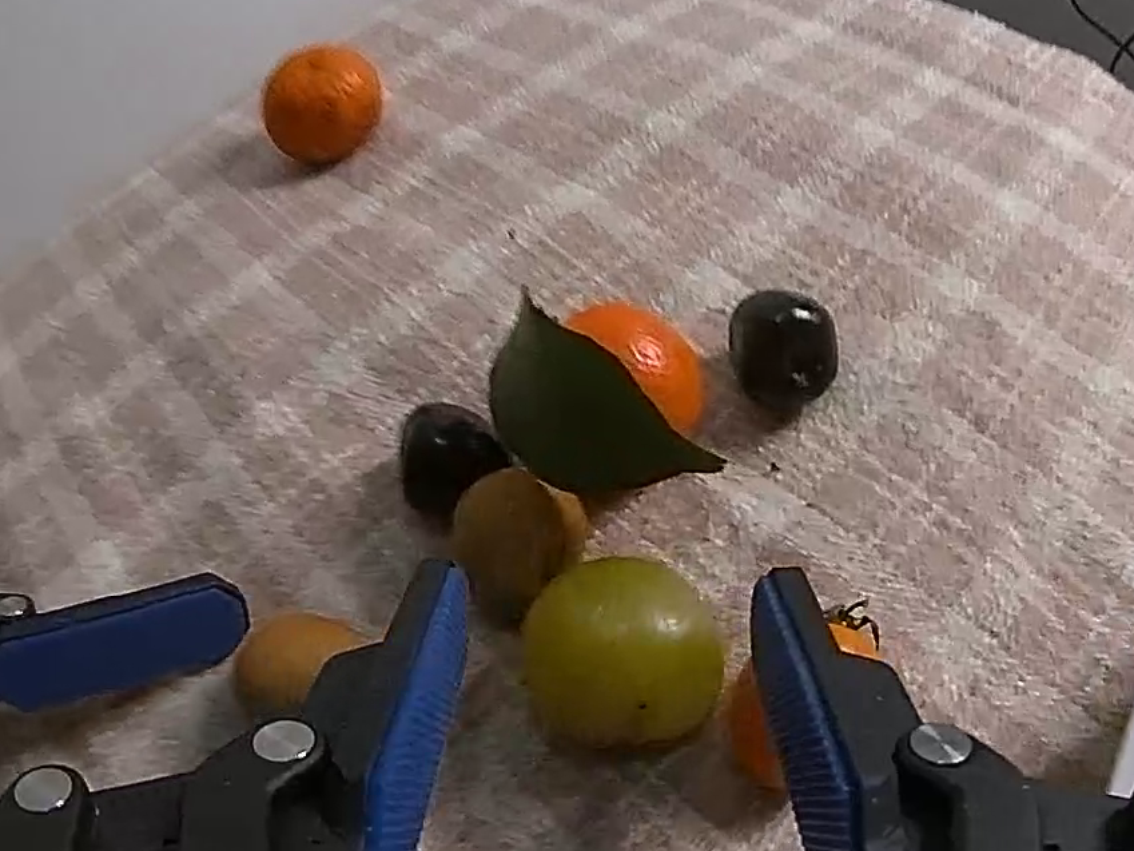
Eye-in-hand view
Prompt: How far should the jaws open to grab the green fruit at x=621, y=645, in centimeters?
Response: 3.3 centimeters.

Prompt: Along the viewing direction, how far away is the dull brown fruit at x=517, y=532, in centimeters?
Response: 14.4 centimeters.

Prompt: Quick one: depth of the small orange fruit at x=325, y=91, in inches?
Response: 9.1 inches.

